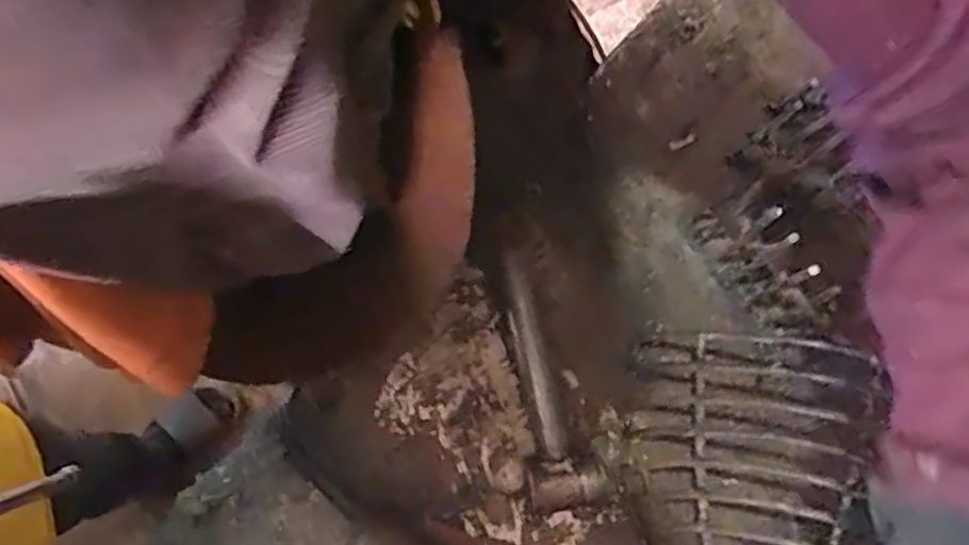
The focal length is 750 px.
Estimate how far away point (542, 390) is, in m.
0.512
